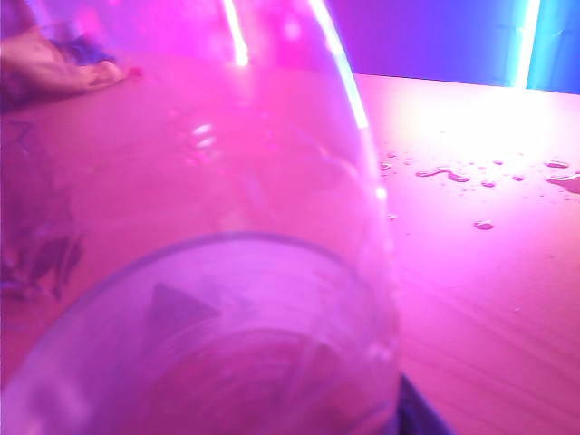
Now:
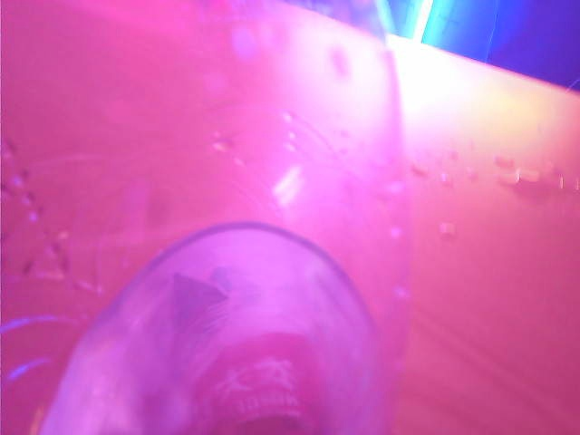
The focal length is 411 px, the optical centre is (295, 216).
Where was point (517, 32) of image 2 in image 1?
out of view
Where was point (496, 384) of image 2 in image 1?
[518, 350]
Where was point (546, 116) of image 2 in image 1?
out of view
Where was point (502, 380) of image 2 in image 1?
[527, 346]
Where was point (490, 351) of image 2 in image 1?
[517, 321]
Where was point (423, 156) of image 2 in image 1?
[467, 168]
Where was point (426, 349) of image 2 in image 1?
[442, 318]
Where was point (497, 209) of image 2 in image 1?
[545, 205]
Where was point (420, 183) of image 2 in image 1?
[461, 189]
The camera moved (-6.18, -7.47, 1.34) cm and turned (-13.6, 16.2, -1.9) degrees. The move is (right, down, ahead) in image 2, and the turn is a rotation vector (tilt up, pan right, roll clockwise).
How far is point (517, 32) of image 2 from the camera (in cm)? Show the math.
Same point in image 1: out of view, so can't triangulate
Estimated depth: about 154.4 cm
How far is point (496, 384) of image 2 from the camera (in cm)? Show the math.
Same point in image 1: (518, 350)
Lens distortion: small
Without the rotation = (518, 350) rotated by (13.6, -16.2, 1.9) degrees = (376, 244)
Shift in y = 244 - 384 = -140 px
Pixels from centre = 244 - 216 = 28 px
Depth = (focal length * move down - pixels from centre * move ahead) / shift = (411 * (-7.47) - 28 * 1.34) / (-140) = (-3070.17 - 37.52) / (-140) = -3107.69 / (-140) = 22.2 cm
